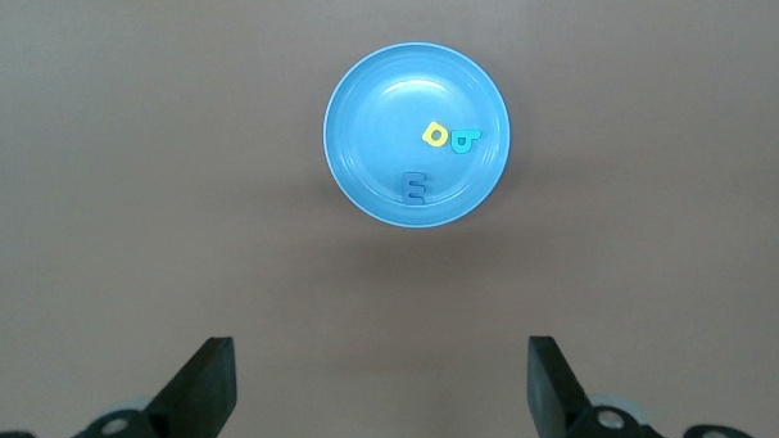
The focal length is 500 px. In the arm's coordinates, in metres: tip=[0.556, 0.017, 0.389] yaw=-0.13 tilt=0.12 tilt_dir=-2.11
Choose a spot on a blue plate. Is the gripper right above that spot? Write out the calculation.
Blue plate: pixel (417, 127)
Spot straight below the gripper: (422, 145)
Error right in the image ≈ -0.006 m
Error up in the image ≈ 0.019 m
Image right, in the arm's axes = (cos(yaw), sin(yaw)) = (cos(-0.13), sin(-0.13)) = (0.992, -0.130)
Image up, in the arm's axes = (-sin(yaw), cos(yaw)) = (0.130, 0.992)
Move = error right × image right + error up × image up = -0.006 × (0.992, -0.130) + 0.019 × (0.130, 0.992) = (-0.003, 0.020) m
Goal = tip + move = (0.556, 0.017) + (-0.003, 0.020) = (0.553, 0.037) m
Length of the move = √((-0.003)² + 0.020²) = 0.02022 m
Lined up (within 0.02 m)? 0.02022 ≥ 0.02, so no
